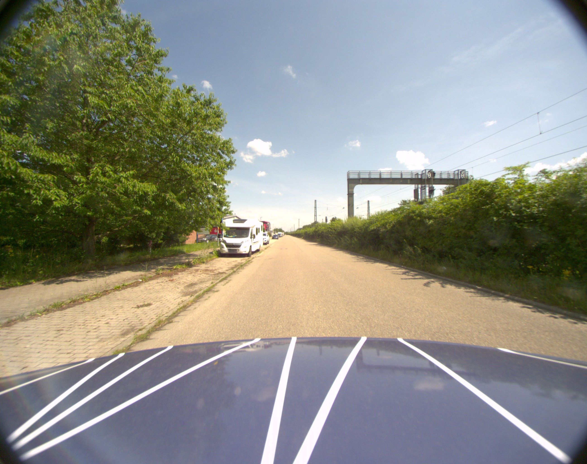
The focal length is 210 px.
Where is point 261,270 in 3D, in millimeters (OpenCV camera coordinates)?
(-1592, 1693, 9751)

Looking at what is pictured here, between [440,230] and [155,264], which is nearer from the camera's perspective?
[440,230]

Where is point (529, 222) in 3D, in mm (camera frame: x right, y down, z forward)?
(5765, -284, 5069)

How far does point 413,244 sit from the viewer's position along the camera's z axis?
372 inches

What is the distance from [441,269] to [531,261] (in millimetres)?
2032

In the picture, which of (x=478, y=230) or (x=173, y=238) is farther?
(x=173, y=238)

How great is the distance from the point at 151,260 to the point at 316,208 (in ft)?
163

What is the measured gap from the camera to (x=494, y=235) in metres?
5.84

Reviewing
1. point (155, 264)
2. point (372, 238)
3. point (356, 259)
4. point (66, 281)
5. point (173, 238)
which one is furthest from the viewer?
point (173, 238)

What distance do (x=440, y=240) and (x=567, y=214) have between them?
3.51 m

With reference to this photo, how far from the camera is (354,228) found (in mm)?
17084

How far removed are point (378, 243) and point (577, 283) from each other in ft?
28.8

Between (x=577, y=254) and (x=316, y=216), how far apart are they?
2153 inches

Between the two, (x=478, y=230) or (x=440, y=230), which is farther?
(x=440, y=230)

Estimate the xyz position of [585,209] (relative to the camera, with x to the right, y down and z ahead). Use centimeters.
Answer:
(574, -48, 407)

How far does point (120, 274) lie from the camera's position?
26.3 feet

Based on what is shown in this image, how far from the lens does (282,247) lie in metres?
24.6

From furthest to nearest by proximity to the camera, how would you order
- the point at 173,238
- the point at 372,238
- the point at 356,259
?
the point at 173,238
the point at 372,238
the point at 356,259

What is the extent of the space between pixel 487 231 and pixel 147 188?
11025mm

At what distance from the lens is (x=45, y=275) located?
692 cm

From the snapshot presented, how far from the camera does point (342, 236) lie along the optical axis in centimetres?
2201

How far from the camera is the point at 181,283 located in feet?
23.9

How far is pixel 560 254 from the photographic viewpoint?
14.5 feet
